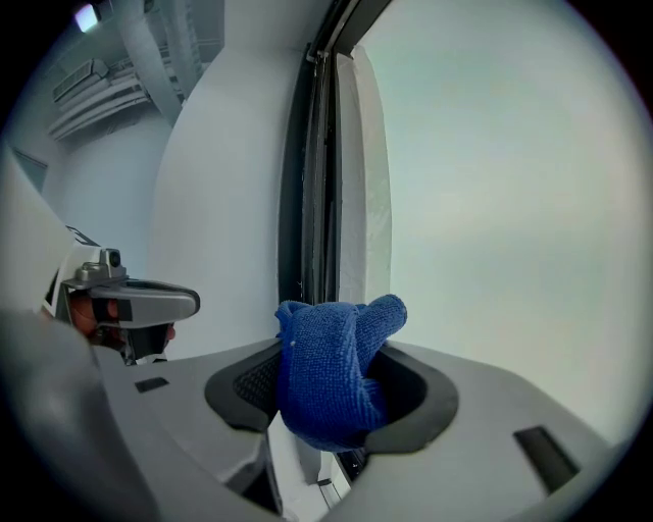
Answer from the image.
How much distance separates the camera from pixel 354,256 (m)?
I'd say 0.234 m.
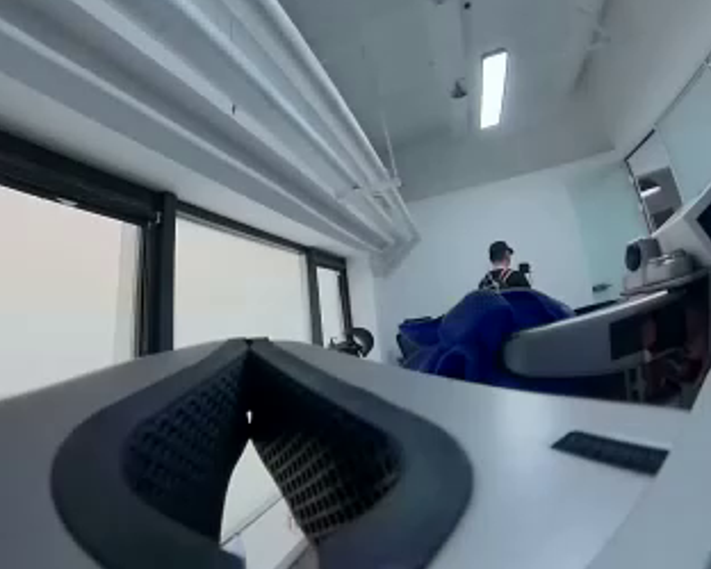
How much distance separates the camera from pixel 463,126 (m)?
I'd say 4.100 m.
